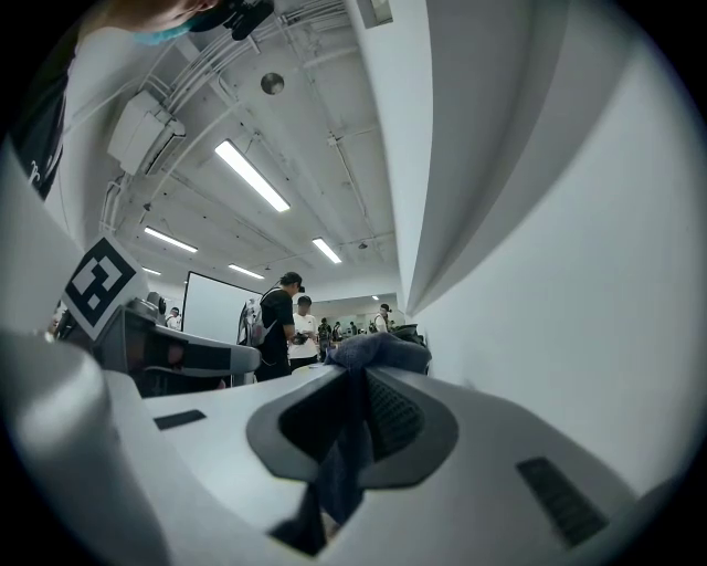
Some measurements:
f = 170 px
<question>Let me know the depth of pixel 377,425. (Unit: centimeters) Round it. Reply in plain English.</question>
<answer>The camera sees pixel 377,425 at a depth of 9cm.</answer>
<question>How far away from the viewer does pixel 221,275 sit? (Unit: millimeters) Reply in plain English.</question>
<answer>The depth of pixel 221,275 is 4485mm.</answer>
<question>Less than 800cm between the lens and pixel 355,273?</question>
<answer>yes</answer>
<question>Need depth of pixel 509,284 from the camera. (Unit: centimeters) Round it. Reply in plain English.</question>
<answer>From the viewpoint of this photo, pixel 509,284 is 33cm away.</answer>
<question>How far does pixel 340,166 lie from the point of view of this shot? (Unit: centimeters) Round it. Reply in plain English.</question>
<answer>From the lens, pixel 340,166 is about 197cm away.</answer>
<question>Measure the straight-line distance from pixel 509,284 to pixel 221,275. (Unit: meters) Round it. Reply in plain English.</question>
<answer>The distance from pixel 509,284 to pixel 221,275 is 6.30m.</answer>
